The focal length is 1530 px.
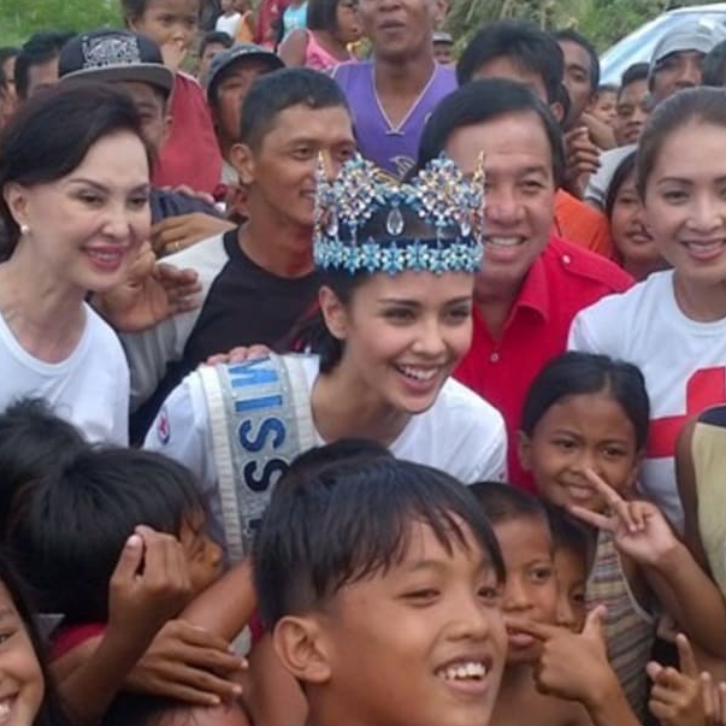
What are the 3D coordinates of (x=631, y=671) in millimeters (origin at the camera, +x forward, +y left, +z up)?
(3258, -571, -656)

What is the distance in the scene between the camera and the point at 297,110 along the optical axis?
4.08 m

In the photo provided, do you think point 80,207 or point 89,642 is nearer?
point 89,642

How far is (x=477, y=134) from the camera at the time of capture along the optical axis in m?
3.63

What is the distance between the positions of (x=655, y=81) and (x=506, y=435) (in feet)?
10.9

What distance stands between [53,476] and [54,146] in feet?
2.50

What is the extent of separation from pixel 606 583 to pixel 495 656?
981 mm

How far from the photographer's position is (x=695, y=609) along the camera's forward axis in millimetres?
3030

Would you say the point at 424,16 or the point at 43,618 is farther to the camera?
the point at 424,16

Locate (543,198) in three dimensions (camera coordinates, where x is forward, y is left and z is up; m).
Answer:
(3.66, -0.43, 0.39)

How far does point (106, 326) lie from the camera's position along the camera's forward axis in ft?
11.4

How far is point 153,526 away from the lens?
2844mm

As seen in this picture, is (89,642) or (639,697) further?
(639,697)

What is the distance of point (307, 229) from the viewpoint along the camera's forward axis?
3.95 m

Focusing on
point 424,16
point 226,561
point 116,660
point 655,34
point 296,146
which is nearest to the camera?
point 116,660

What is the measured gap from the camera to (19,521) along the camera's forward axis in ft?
9.47

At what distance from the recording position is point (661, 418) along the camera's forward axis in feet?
11.3

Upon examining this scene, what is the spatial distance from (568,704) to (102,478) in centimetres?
103

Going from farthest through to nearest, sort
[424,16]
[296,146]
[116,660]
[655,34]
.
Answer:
[655,34]
[424,16]
[296,146]
[116,660]

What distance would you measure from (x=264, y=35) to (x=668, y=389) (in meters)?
7.57

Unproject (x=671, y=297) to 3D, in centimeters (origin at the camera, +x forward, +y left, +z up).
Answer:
(352, -71, 15)

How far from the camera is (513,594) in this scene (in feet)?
10.1

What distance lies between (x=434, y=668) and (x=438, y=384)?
0.92 m
